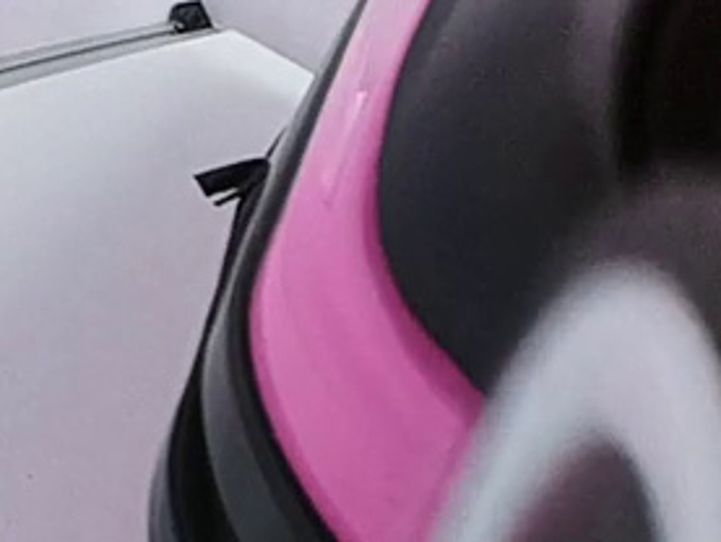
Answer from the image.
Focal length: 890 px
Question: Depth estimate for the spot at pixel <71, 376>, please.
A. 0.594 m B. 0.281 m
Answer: B

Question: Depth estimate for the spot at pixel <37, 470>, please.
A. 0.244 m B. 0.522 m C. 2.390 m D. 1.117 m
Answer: A

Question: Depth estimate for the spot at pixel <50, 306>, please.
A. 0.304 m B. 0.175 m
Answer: A

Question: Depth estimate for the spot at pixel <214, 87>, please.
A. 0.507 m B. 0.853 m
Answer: A

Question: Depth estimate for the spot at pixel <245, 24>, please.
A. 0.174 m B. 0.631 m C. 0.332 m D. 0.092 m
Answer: B

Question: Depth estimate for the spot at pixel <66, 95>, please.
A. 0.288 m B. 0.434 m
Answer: B

